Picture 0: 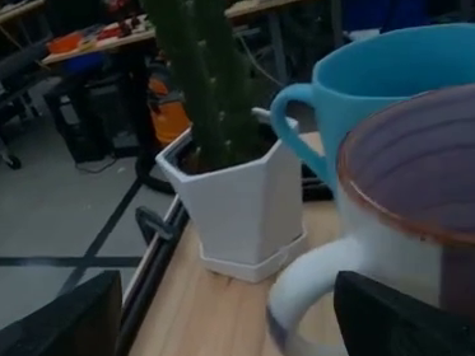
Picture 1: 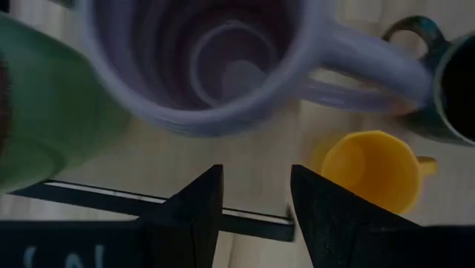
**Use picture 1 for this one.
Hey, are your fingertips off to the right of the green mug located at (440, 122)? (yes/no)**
no

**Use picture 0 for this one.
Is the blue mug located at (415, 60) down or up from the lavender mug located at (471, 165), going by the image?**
up

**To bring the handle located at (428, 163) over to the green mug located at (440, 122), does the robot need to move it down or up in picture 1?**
up

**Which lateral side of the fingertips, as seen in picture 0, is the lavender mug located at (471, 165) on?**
right

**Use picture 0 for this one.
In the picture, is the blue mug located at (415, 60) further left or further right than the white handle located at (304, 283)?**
right

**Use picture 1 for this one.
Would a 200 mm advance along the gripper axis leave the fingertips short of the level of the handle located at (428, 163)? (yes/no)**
no

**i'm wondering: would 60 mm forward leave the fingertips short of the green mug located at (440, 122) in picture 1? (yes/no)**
yes

